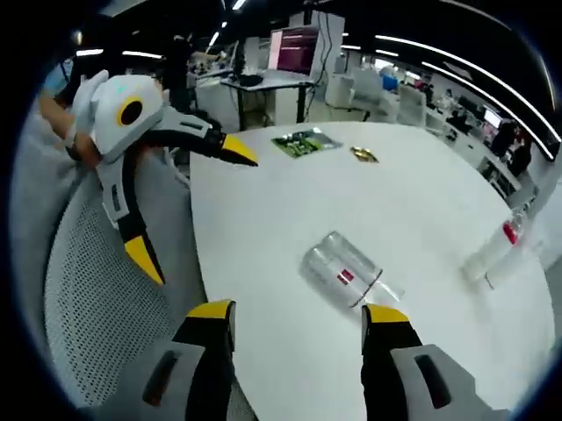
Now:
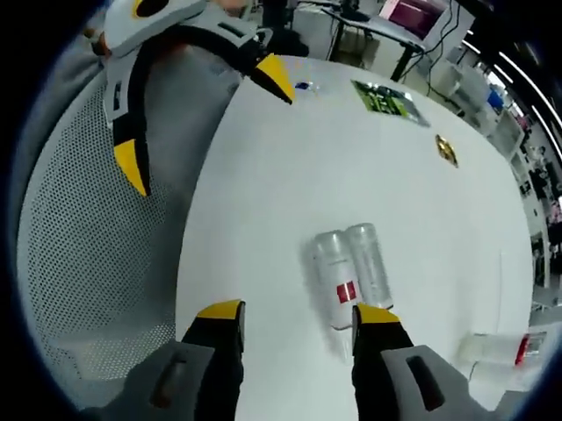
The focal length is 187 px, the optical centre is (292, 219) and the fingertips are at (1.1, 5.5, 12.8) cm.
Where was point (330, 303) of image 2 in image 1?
[339, 290]
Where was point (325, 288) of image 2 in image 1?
[330, 283]
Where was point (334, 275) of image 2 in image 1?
[330, 272]
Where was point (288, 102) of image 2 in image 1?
[255, 165]
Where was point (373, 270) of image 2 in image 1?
[354, 256]
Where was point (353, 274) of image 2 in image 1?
[342, 265]
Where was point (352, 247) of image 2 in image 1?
[331, 250]
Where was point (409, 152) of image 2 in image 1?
[336, 172]
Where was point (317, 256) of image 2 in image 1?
[312, 267]
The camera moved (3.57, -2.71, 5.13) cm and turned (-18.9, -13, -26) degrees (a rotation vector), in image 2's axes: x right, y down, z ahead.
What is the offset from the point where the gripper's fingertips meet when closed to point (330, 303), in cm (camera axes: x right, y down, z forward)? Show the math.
Same point in image 1: (339, 290)
Lens distortion: small
Corrected for the turn = (339, 290) rotated by (18.9, 13, 26) degrees = (357, 252)
Disparity in y = 252 − 303 = -51 px
Pixels from centre = 252 − 219 = 33 px
Depth = (focal length × move down − pixels from centre × move ahead) / disparity = (187 × (-2.71) − 33 × 5.13) / (-51) = (-506.77 − 169.29) / (-51) = -676.06 / (-51) = 13.3 cm
Right of the camera ≈ 3.0 cm
Down from the camera ≈ 6.6 cm
Offset = (right, down, depth) − fingertips = (3.0, 6.6, 13.3) − (1.1, 5.5, 12.8) = (1.9, 1.1, 0.5) cm
Would closing now pinch that exact spot? maybe
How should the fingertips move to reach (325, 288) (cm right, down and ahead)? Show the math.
Same point in image 1: (330, 283)
Lens distortion: small
Corrected for the turn = (330, 283) rotated by (18.9, 13, 26) degrees = (353, 242)
Disparity in y = 242 − 288 = -46 px
Pixels from centre = 242 − 219 = 23 px
Depth = (focal length × move down − pixels from centre × move ahead) / disparity = (187 × (-2.71) − 23 × 5.13) / (-46) = (-506.77 − 117.99) / (-46) = -624.76 / (-46) = 13.6 cm
Right of the camera ≈ 2.5 cm
Down from the camera ≈ 5.4 cm
Offset = (right, down, depth) − fingertips = (2.5, 5.4, 13.6) − (1.1, 5.5, 12.8) = (1.4, -0.1, 0.8) cm
Would closing now pinch that exact spot? maybe
